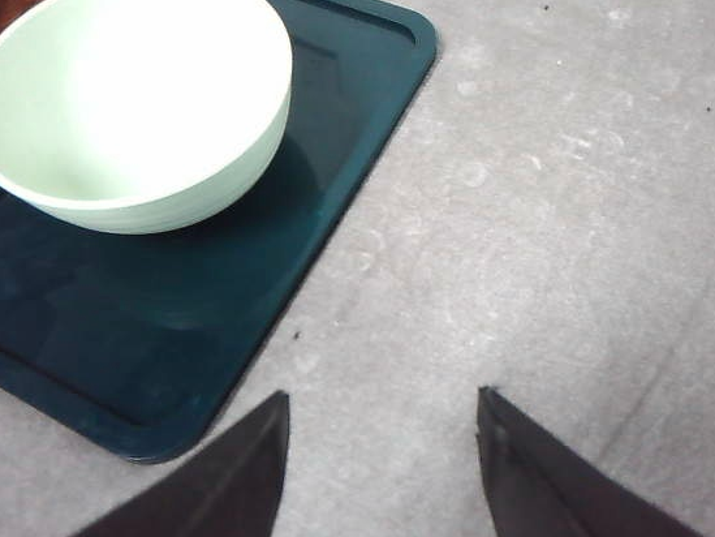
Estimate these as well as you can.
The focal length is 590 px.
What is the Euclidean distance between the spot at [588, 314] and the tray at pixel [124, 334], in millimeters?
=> roughly 199mm
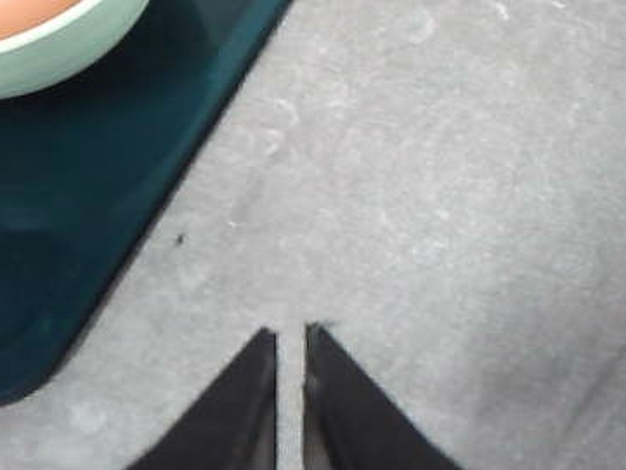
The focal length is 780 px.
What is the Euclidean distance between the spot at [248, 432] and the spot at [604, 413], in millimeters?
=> roughly 172mm
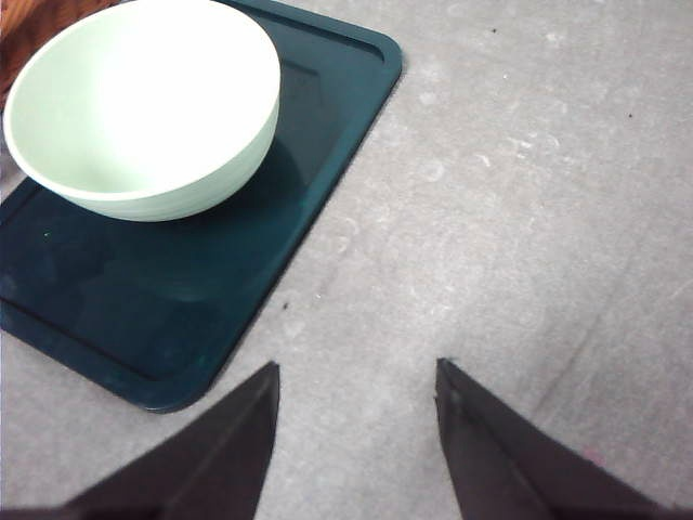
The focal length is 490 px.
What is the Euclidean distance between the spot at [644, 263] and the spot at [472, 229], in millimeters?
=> roughly 90mm
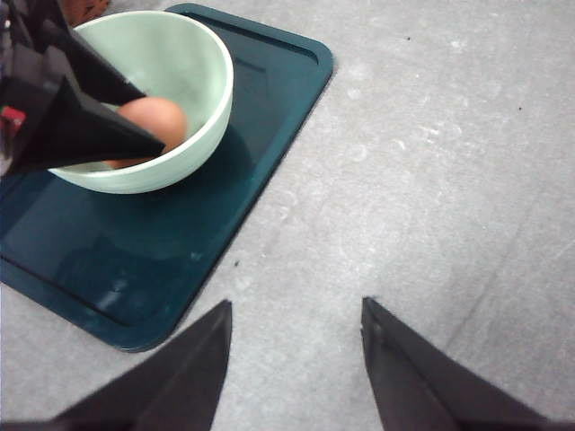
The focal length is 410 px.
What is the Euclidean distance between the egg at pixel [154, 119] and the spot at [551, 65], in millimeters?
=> roughly 307mm
